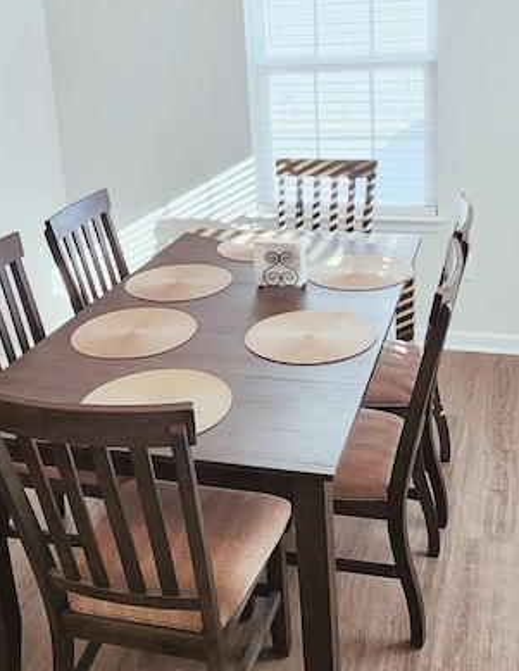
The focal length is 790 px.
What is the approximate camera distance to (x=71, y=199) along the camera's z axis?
4.07m

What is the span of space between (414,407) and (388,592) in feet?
2.26

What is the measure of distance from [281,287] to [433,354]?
0.70 meters

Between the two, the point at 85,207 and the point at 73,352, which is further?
the point at 85,207

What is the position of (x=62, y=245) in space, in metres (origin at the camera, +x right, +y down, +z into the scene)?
(-0.65, -0.30, 2.58)

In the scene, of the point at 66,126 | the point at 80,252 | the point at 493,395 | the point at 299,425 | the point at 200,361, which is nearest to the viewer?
the point at 299,425

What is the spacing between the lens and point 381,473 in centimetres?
203

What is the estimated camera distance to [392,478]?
1964 mm

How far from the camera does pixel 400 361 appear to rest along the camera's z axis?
2582 millimetres

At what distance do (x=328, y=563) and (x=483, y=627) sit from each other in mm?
732

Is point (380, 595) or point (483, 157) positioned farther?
point (483, 157)

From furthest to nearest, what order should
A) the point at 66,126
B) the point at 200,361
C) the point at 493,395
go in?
the point at 66,126
the point at 493,395
the point at 200,361

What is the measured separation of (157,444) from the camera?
1.33 m

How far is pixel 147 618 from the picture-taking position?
5.40 ft

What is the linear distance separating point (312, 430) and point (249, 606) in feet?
2.39

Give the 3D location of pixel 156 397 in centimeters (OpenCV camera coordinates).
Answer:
(-23, 13, 181)

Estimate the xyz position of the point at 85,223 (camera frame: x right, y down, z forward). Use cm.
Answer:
(-61, -39, 272)

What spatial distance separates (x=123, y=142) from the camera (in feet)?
12.7

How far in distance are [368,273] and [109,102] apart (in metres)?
1.96

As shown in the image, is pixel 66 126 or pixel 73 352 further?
pixel 66 126

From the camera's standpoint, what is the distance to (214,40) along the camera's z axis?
11.6 ft

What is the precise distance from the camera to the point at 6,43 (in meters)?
3.47

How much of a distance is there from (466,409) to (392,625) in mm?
1211
